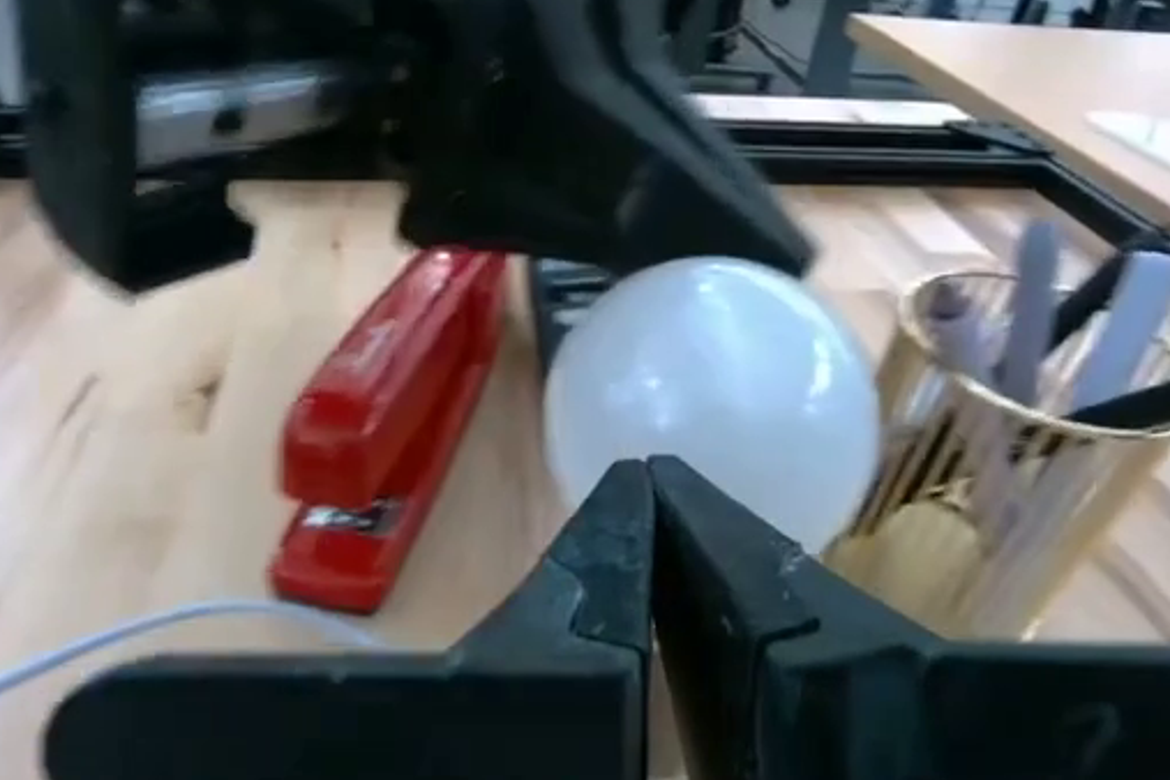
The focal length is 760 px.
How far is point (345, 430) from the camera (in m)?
0.222
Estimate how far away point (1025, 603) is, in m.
0.232
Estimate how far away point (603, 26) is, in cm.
14.4
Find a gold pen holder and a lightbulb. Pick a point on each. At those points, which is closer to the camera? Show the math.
Gold pen holder: at (1007, 483), depth ≈ 20.2 cm
Lightbulb: at (709, 370), depth ≈ 12.3 cm
Compare the depths: 12.3 < 20.2
Closer: lightbulb
